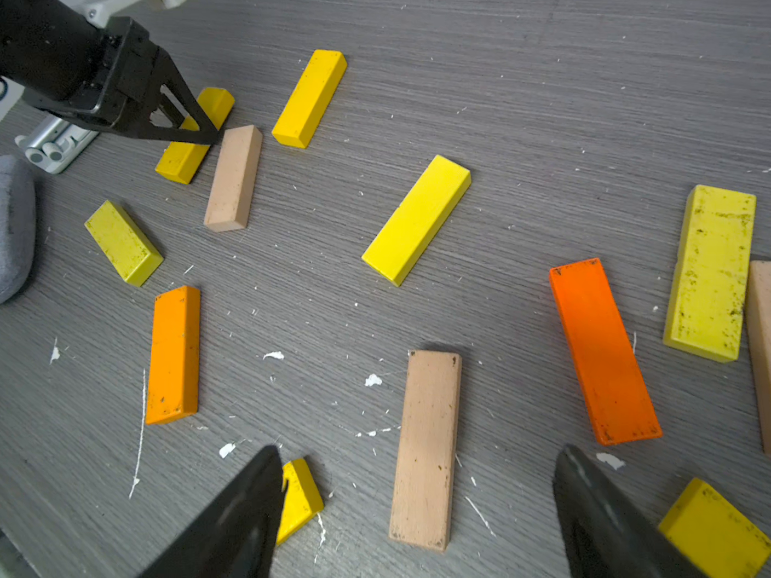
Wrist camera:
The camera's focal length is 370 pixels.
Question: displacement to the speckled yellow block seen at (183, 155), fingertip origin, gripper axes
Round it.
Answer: Left by 22cm / up by 1cm / forward by 27cm

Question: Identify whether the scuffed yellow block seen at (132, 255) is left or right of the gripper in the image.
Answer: Left

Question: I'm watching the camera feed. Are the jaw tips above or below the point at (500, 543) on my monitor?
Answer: Above

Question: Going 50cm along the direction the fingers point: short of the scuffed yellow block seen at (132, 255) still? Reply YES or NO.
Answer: NO

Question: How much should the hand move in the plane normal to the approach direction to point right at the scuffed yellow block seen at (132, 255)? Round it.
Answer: Left by 25cm / down by 5cm

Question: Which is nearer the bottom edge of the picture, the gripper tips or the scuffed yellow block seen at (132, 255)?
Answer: The gripper tips

